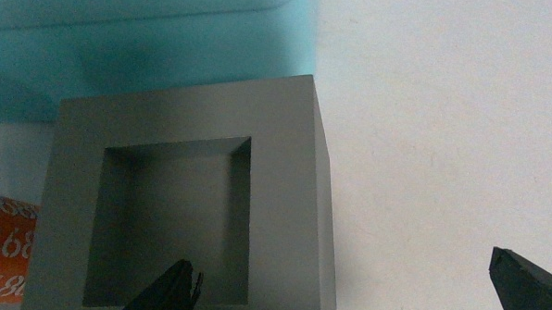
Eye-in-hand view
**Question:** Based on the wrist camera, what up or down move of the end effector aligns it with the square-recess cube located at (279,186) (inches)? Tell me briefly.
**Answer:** Go 0.5 inches up.

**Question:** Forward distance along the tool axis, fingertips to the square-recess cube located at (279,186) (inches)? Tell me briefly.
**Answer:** 0.8 inches from the fingertips.

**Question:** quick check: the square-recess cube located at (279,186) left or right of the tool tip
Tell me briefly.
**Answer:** From what I can see, left.

